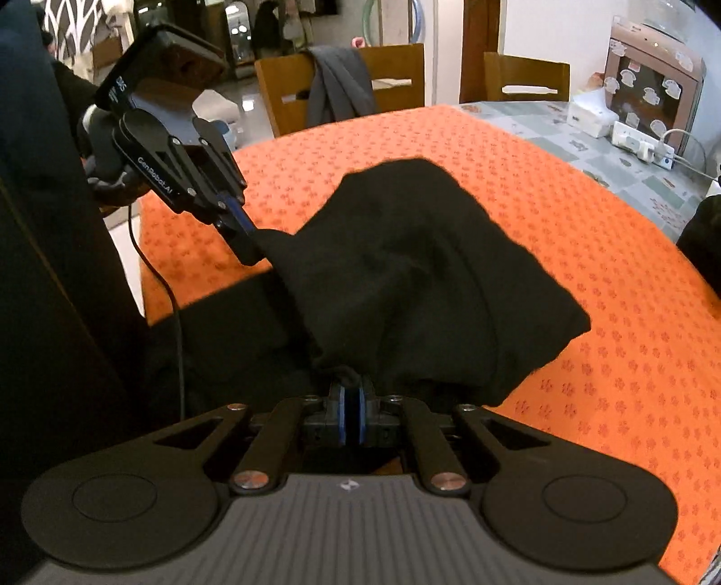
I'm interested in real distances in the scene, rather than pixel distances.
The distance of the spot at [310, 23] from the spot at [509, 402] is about 4.852 m.
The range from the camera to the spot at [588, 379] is 0.216 m.
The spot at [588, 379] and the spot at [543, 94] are 1.017 m apart.
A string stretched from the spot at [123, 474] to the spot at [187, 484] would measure 0.014 m.
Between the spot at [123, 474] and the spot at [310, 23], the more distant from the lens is the spot at [310, 23].
